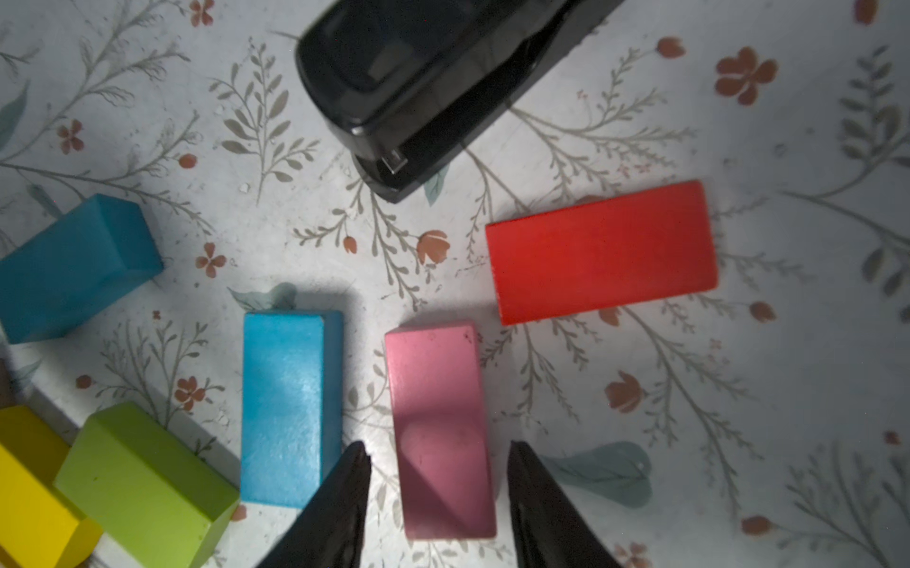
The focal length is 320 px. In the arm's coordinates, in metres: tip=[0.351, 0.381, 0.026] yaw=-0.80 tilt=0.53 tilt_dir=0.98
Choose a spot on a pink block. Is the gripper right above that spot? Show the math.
Pink block: pixel (441, 428)
Where the gripper would land: (444, 456)
Error right in the image ~ -0.001 m
Error up in the image ~ 0.008 m
Image right, in the arm's axes = (cos(yaw), sin(yaw)) = (cos(-0.80), sin(-0.80)) = (0.697, -0.717)
Image up, in the arm's axes = (-sin(yaw), cos(yaw)) = (0.717, 0.697)
Move = error right * image right + error up * image up = -0.001 * (0.697, -0.717) + 0.008 * (0.717, 0.697) = (0.005, 0.006) m
New position = tip + move = (0.351, 0.381) + (0.005, 0.006) = (0.356, 0.387) m
Length of the move = sqrt(0.005**2 + 0.006**2) = 0.008 m
Lined up (within 0.02 m)? 0.008 < 0.02, so yes
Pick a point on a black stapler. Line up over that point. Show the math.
Black stapler: pixel (428, 83)
Where the gripper would land: (444, 456)
Error right in the image ~ -0.001 m
Error up in the image ~ 0.088 m
Image right, in the arm's axes = (cos(yaw), sin(yaw)) = (cos(-0.80), sin(-0.80)) = (0.697, -0.717)
Image up, in the arm's axes = (-sin(yaw), cos(yaw)) = (0.717, 0.697)
Move = error right * image right + error up * image up = -0.001 * (0.697, -0.717) + 0.088 * (0.717, 0.697) = (0.062, 0.062) m
New position = tip + move = (0.351, 0.381) + (0.062, 0.062) = (0.413, 0.443) m
Length of the move = sqrt(0.062**2 + 0.062**2) = 0.088 m
Lined up already (within 0.02 m)? 0.088 >= 0.02, so no
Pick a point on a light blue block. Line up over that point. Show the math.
Light blue block: pixel (291, 408)
Where the gripper would land: (444, 456)
Error right in the image ~ -0.050 m
Error up in the image ~ 0.011 m
Image right, in the arm's axes = (cos(yaw), sin(yaw)) = (cos(-0.80), sin(-0.80)) = (0.697, -0.717)
Image up, in the arm's axes = (-sin(yaw), cos(yaw)) = (0.717, 0.697)
Move = error right * image right + error up * image up = -0.050 * (0.697, -0.717) + 0.011 * (0.717, 0.697) = (-0.027, 0.044) m
New position = tip + move = (0.351, 0.381) + (-0.027, 0.044) = (0.324, 0.425) m
Length of the move = sqrt((-0.027)**2 + 0.044**2) = 0.052 m
Lined up already (within 0.02 m)? 0.052 >= 0.02, so no
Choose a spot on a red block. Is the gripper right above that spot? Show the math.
Red block: pixel (600, 250)
Where the gripper would land: (444, 456)
Error right in the image ~ 0.044 m
Error up in the image ~ 0.059 m
Image right, in the arm's axes = (cos(yaw), sin(yaw)) = (cos(-0.80), sin(-0.80)) = (0.697, -0.717)
Image up, in the arm's axes = (-sin(yaw), cos(yaw)) = (0.717, 0.697)
Move = error right * image right + error up * image up = 0.044 * (0.697, -0.717) + 0.059 * (0.717, 0.697) = (0.073, 0.010) m
New position = tip + move = (0.351, 0.381) + (0.073, 0.010) = (0.424, 0.391) m
Length of the move = sqrt(0.073**2 + 0.010**2) = 0.074 m
Lined up (within 0.02 m)? 0.074 >= 0.02, so no
